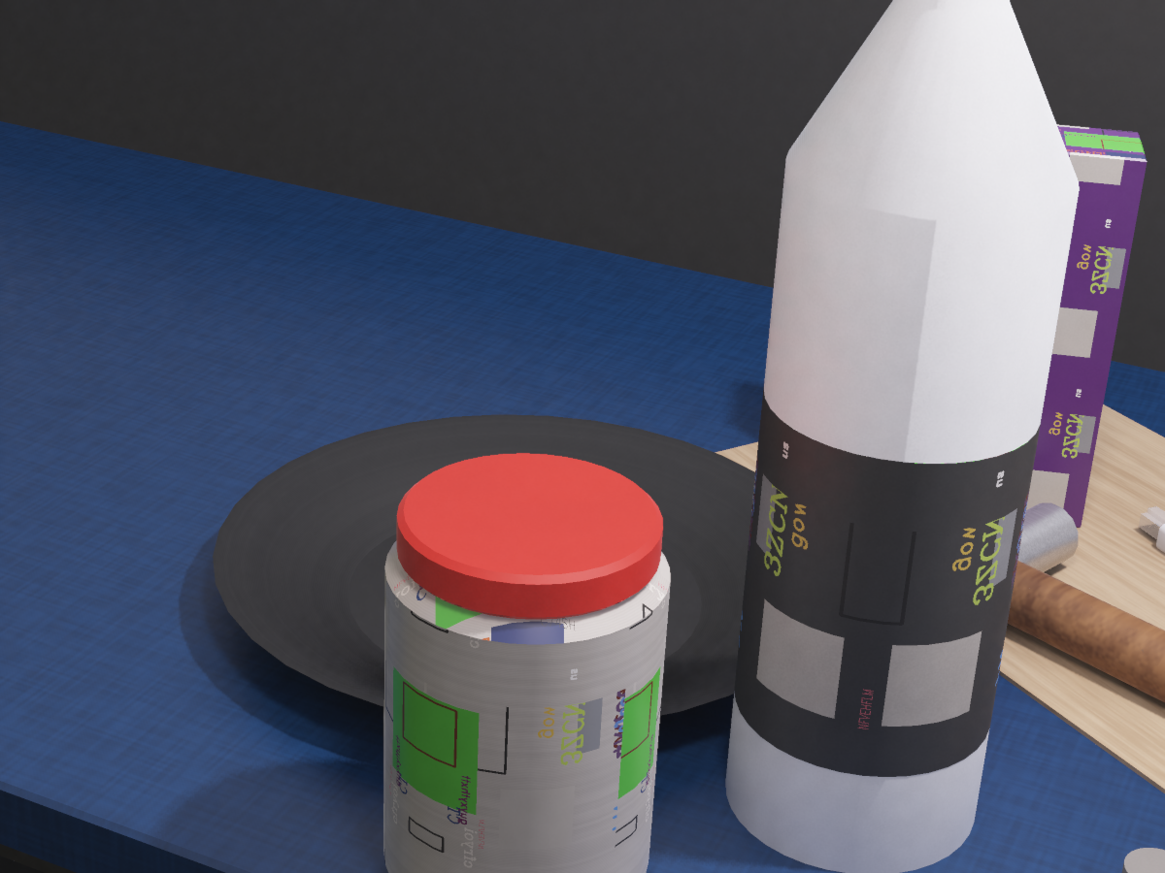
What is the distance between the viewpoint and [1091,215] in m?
0.832

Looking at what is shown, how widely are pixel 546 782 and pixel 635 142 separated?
2.413 ft

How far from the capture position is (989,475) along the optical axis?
612 mm

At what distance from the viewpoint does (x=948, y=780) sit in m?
0.665

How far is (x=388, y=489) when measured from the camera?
0.877m

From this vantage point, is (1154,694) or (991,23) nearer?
(991,23)

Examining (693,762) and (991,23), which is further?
(693,762)

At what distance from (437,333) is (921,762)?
1.556ft

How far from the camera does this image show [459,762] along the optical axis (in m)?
0.602

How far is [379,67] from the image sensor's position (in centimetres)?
133.7

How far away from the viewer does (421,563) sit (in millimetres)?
588

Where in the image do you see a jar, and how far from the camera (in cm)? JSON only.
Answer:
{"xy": [522, 669], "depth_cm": 58.3}

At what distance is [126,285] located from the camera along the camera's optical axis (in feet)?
3.601

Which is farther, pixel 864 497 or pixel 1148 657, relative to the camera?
pixel 1148 657

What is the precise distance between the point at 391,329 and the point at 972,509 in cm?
50.4

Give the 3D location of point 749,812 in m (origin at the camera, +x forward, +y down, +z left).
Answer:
(0.687, 0.129, -0.057)

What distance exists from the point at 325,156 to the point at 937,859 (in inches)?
32.84

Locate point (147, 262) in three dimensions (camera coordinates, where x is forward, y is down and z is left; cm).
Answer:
(112.9, -9.8, 24.5)
